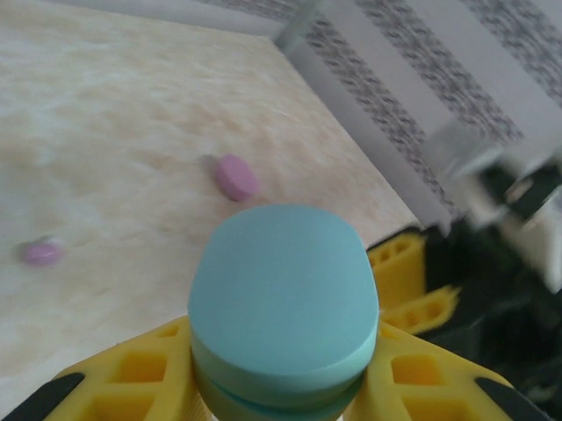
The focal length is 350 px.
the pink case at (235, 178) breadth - 4.5 cm
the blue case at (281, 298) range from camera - 7.3 cm
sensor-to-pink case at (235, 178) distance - 41.0 cm
